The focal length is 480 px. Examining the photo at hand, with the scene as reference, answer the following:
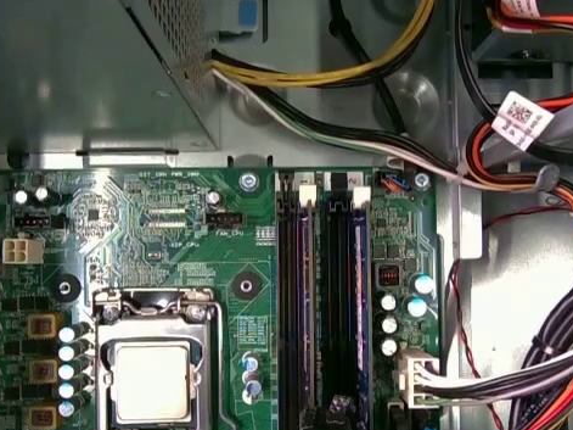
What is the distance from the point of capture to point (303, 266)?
7.73 inches

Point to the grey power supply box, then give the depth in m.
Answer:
(29, 51), 0.110 m

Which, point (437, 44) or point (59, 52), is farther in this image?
point (437, 44)

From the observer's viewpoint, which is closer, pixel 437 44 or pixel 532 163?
pixel 532 163

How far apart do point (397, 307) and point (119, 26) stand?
14.8 centimetres

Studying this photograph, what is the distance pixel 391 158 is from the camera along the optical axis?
20.3 cm

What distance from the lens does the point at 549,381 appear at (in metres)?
0.146

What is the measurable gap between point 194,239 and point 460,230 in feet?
0.378

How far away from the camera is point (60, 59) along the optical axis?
0.114m

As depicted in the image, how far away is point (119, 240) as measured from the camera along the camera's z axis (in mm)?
203

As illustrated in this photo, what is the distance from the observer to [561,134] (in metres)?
0.131

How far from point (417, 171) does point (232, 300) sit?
9.5 centimetres

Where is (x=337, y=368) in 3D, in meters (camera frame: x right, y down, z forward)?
(0.021, 0.062, 0.191)

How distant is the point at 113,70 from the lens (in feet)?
0.399

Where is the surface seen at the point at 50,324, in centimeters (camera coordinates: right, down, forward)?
(-9.5, 4.4, 19.3)

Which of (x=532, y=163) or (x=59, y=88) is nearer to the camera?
(x=59, y=88)

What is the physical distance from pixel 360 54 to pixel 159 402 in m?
0.172

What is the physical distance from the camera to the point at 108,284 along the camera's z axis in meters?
0.201

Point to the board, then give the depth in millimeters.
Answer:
(151, 221), 204 millimeters
